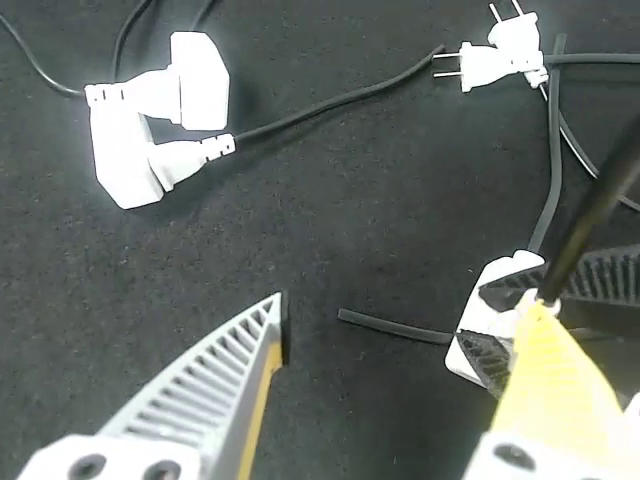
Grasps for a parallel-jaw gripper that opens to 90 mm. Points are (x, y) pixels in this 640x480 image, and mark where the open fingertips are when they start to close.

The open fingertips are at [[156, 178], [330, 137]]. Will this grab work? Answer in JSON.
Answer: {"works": false, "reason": "finger_hits_object"}

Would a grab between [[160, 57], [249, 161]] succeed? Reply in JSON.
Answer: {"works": true}

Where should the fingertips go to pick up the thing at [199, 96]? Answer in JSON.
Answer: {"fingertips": [[85, 138], [258, 106]]}

